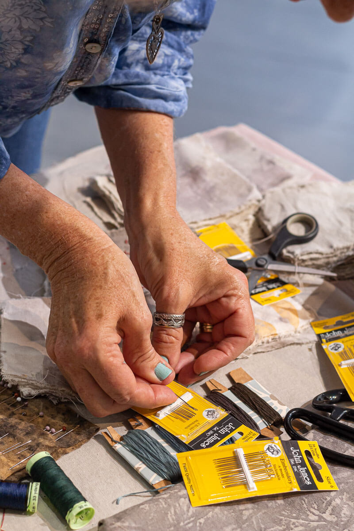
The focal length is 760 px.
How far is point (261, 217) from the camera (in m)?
0.730
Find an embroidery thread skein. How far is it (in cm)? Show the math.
Position in the image: (256, 404)
Edges: (233, 385), (282, 424)
Apparent span = sqrt((282 - 233)**2 + (424 - 385)**2) = 63 px
Physical span ~ 4.4 cm
Depth = focal length * physical span / apparent span = 760 * 4.4 / 63 = 53.1 cm
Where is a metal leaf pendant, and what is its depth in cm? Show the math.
Position in the image: (154, 39)
Edges: (150, 63), (159, 15)
Apparent span = sqrt((159 - 150)**2 + (63 - 15)**2) = 49 px
Physical span ~ 3.3 cm
Depth = focal length * physical span / apparent span = 760 * 3.3 / 49 = 51.2 cm
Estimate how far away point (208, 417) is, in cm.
51.2
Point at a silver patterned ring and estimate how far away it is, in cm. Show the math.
Position in the image: (169, 319)
Edges: (153, 318), (183, 321)
Apparent span = sqrt((183 - 153)**2 + (321 - 318)**2) = 30 px
Physical span ~ 2.2 cm
Depth = focal length * physical span / apparent span = 760 * 2.2 / 30 = 55.7 cm
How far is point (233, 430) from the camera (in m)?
0.501
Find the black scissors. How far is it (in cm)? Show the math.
Position in the image: (278, 247)
Edges: (244, 272), (318, 225)
Apparent span = sqrt((318 - 244)**2 + (272 - 225)**2) = 88 px
Physical span ~ 7.9 cm
Depth = focal length * physical span / apparent span = 760 * 7.9 / 88 = 68.2 cm
